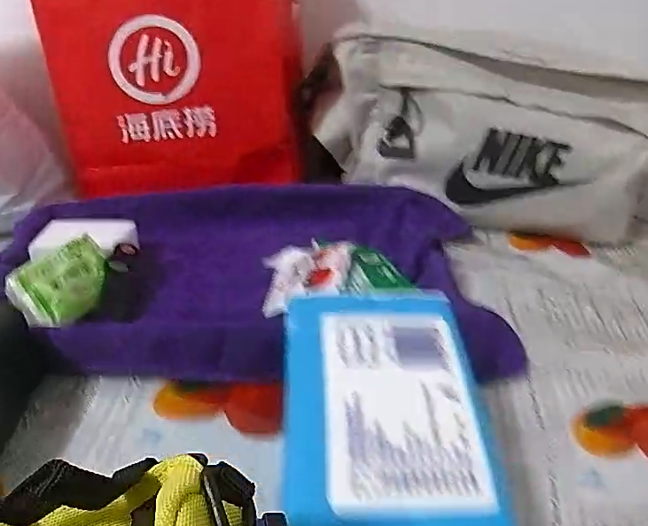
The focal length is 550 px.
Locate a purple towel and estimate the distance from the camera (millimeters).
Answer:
(233, 266), 427 millimeters

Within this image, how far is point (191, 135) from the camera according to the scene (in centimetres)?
49.3

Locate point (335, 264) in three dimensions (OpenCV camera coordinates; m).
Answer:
(0.008, 0.001, 0.370)

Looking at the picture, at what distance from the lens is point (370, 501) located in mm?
181

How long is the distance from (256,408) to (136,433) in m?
0.07

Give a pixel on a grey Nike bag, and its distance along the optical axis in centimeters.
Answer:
(500, 141), 45.8 centimeters

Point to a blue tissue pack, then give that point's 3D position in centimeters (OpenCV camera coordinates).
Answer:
[385,407], at (2.6, 5.9, 22.1)

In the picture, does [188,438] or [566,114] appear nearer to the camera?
[188,438]

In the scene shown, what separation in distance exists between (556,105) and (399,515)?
410 mm

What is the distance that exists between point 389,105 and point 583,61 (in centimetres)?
20.1

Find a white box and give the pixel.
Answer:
(71, 229)

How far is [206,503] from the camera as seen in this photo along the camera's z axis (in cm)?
10.0

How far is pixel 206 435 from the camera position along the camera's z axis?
0.918 feet

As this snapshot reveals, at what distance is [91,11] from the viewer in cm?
43.7

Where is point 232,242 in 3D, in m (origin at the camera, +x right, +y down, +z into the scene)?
(-0.077, -0.018, 0.462)

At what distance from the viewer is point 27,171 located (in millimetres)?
497

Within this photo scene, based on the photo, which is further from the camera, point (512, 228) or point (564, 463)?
point (512, 228)

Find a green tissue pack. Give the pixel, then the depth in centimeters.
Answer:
(60, 280), 34.5 centimeters

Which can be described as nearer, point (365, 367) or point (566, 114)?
point (365, 367)

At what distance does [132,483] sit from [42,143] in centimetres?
50.3

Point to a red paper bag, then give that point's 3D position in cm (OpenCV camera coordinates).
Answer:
(171, 62), at (-12.6, -18.7, 45.9)

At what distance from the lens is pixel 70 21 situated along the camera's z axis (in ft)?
1.45

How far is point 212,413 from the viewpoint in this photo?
0.29 metres
